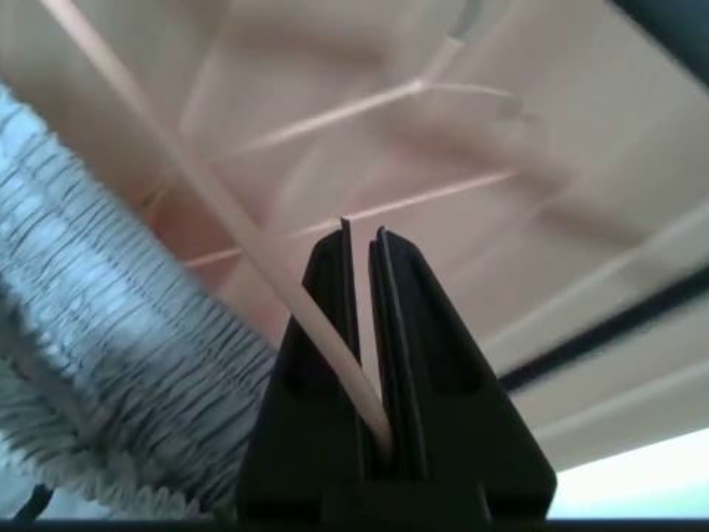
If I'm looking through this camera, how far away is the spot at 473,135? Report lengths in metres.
I'd estimate 0.449 metres.
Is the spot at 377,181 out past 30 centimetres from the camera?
yes
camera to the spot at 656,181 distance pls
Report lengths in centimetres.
The depth is 51.2 centimetres.
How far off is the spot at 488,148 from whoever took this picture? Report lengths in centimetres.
Estimated at 46.3 centimetres.
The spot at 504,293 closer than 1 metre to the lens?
yes
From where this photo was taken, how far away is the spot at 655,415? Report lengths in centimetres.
About 93.4 centimetres from the camera.
